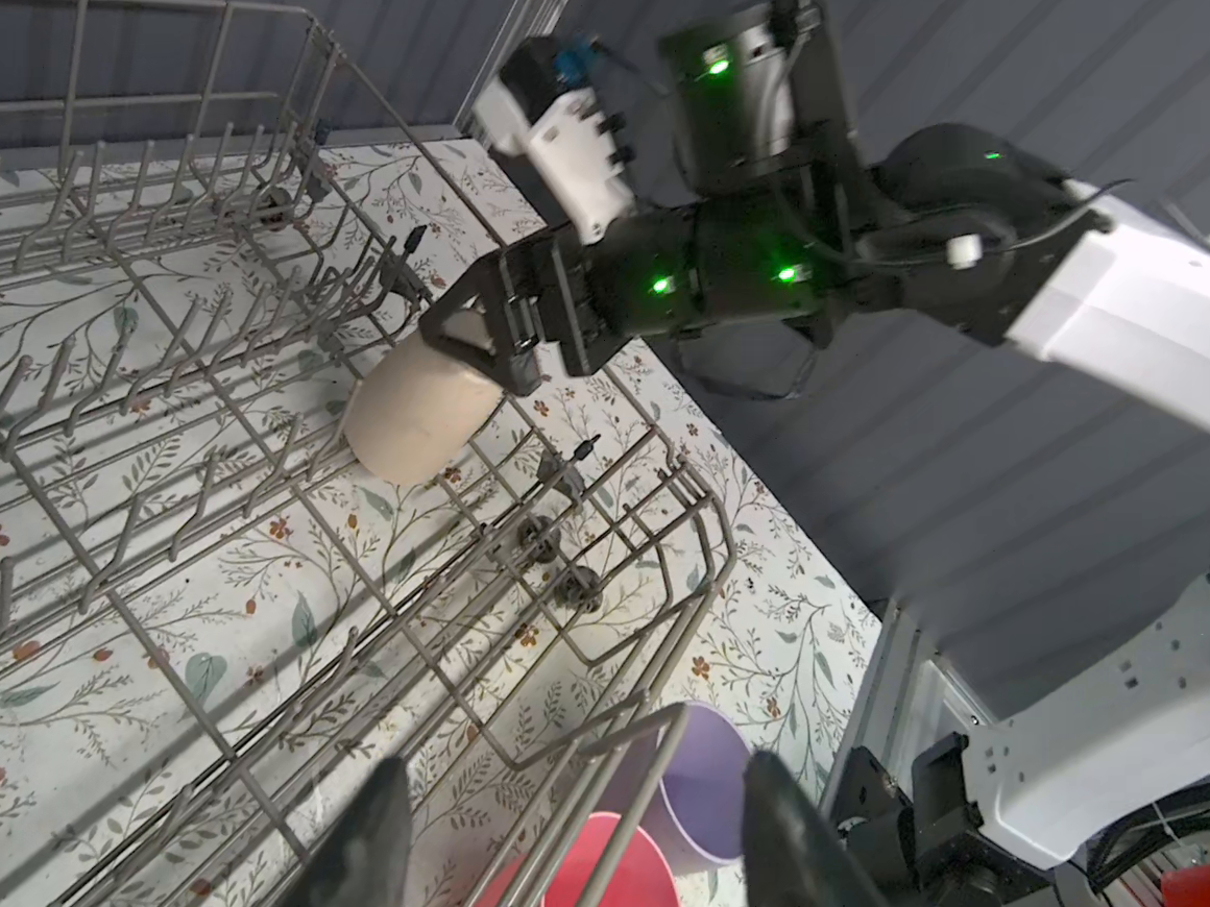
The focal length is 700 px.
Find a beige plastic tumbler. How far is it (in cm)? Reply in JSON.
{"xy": [425, 402], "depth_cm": 41.9}
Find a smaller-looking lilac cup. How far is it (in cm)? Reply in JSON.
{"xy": [710, 815], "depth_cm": 40.4}
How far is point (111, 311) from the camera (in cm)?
46.7
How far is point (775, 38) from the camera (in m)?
0.27
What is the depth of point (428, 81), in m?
0.80
